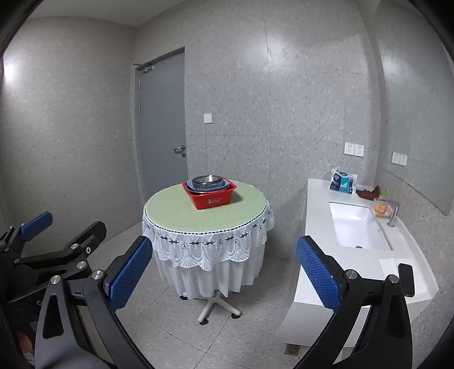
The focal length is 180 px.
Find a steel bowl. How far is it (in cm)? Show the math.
Location: (204, 182)
Opposite edges: (192, 184), (222, 180)
Size in pixels = √((222 - 192)² + (184 - 180)²) = 30 px
True size ≈ 13.0 cm
Distance = focal length × true size / size in pixels = 180 × 13.0 / 30 = 78.0 cm
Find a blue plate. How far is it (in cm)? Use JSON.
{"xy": [226, 183], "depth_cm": 74.3}
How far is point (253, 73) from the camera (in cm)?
118.1
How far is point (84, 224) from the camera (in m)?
1.65
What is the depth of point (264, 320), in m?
0.98
